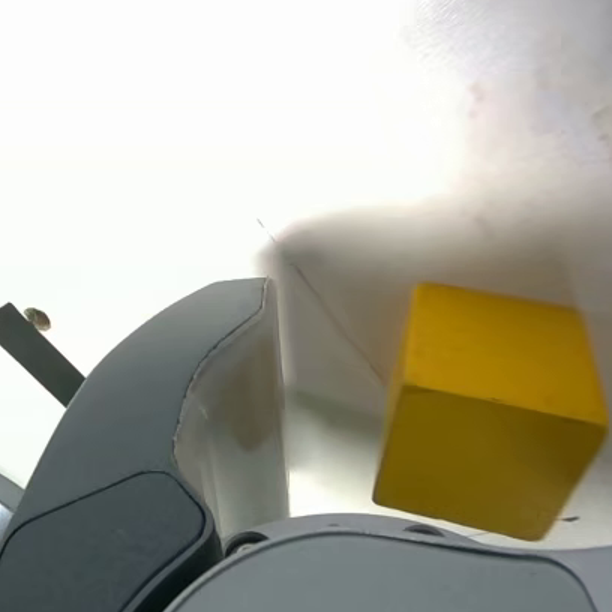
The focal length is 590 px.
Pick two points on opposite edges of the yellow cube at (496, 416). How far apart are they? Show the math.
Real size ≈ 5.5 cm
Edge pixels: (472, 525), (523, 300)
Apparent size = √((523 - 472)² + (525 - 300)²) = 231 px
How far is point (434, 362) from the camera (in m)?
0.123
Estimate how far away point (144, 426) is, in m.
0.083
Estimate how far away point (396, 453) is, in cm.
12.9
